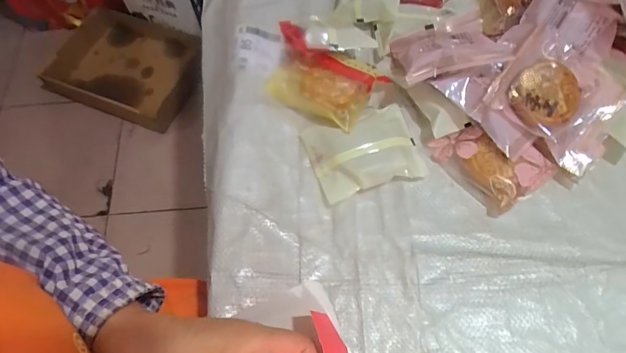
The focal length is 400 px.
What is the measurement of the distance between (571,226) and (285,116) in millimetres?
332

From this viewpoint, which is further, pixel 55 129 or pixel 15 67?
pixel 15 67

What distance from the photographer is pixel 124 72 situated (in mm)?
1403

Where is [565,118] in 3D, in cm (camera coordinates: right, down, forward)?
(26.0, -5.9, 40.8)

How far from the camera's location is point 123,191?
1.292m

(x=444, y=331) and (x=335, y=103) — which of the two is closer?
(x=444, y=331)

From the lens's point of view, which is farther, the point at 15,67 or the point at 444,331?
the point at 15,67

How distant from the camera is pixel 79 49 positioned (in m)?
1.453

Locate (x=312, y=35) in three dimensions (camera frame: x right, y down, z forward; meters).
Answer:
(-0.001, -0.166, 0.464)

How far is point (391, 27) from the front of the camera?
1.607 feet

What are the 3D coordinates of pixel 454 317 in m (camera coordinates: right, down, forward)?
(0.136, 0.136, 0.382)

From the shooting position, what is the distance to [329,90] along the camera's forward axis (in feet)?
1.497

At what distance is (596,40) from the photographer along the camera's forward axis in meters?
0.417

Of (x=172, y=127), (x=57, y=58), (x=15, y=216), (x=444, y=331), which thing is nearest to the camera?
(x=15, y=216)

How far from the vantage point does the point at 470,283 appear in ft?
1.285

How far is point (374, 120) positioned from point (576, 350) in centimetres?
29.6

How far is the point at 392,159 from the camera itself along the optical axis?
1.395ft

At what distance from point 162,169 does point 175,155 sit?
0.071 metres

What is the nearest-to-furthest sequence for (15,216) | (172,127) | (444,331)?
(15,216) < (444,331) < (172,127)

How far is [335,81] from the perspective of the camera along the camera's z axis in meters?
0.466

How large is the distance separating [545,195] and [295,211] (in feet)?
0.890

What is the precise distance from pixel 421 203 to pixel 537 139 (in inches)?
5.48

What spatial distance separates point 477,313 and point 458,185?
135 mm
